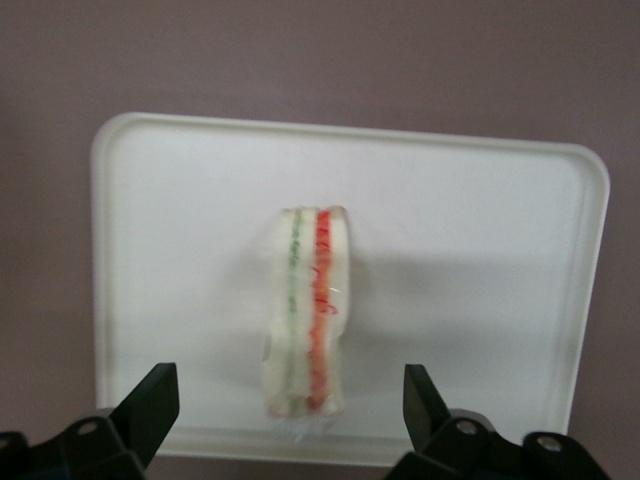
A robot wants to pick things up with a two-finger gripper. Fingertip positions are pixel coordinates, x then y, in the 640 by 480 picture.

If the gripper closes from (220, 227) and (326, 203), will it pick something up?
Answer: No

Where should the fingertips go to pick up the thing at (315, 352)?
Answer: [[258, 308], [359, 313]]

